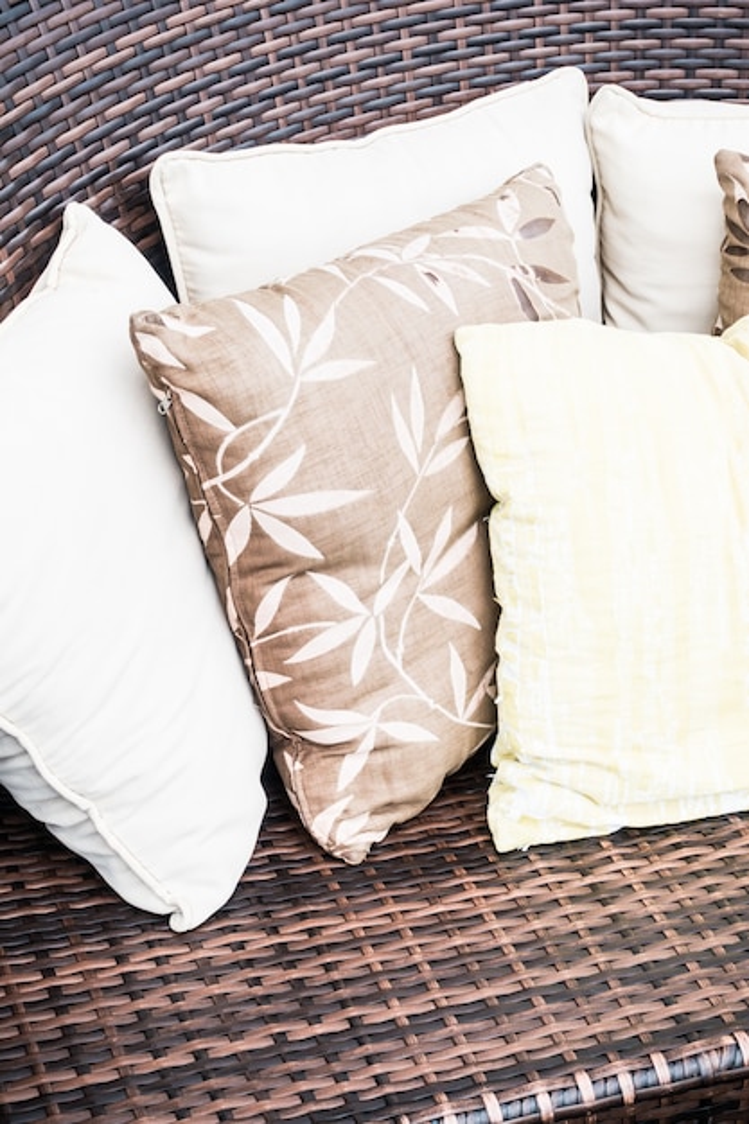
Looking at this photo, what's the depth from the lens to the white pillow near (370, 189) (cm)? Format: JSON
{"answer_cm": 168.6}
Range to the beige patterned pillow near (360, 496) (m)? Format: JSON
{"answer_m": 1.485}
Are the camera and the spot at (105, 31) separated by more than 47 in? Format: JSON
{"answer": true}
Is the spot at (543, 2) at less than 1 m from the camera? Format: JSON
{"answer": false}
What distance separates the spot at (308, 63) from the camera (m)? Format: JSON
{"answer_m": 1.743}
